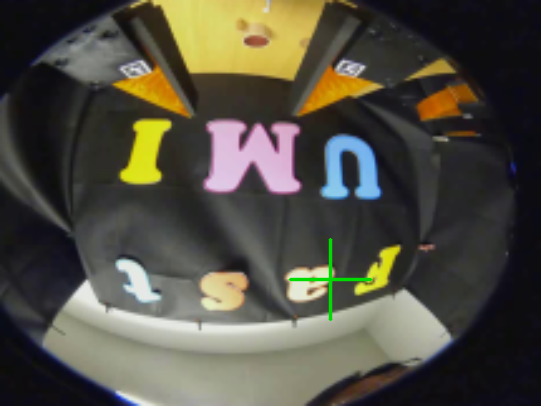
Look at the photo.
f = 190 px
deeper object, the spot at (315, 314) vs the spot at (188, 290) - the spot at (315, 314)
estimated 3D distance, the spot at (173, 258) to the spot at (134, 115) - 69.8 cm
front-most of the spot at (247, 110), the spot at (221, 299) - the spot at (247, 110)
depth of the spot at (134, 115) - 52.7 cm
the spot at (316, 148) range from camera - 69.9 cm
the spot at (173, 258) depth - 65.7 cm
